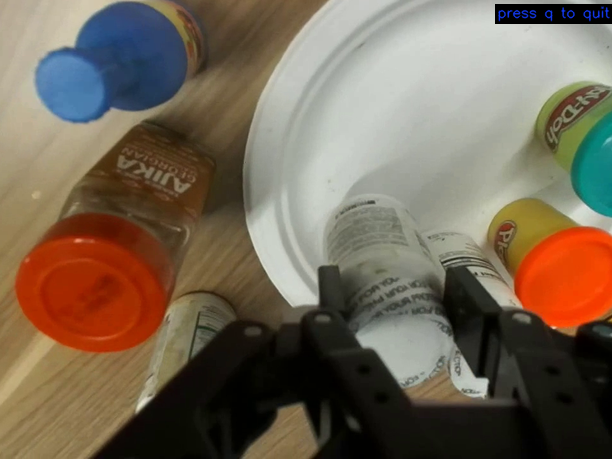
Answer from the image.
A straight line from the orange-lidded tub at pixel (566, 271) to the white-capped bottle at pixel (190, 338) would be 181 millimeters long.
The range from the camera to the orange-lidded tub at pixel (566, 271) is 210 millimeters.
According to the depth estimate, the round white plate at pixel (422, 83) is 218 millimeters from the camera.
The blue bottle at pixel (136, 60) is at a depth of 132 millimeters.
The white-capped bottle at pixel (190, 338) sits 234 millimeters from the camera.
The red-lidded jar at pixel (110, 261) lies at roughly 135 millimeters from the camera.
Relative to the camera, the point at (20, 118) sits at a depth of 220 millimeters.
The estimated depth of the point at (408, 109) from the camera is 224 millimeters.
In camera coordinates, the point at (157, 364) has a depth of 223 millimeters.
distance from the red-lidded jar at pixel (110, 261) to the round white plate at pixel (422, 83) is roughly 159 millimeters
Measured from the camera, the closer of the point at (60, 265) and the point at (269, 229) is the point at (60, 265).
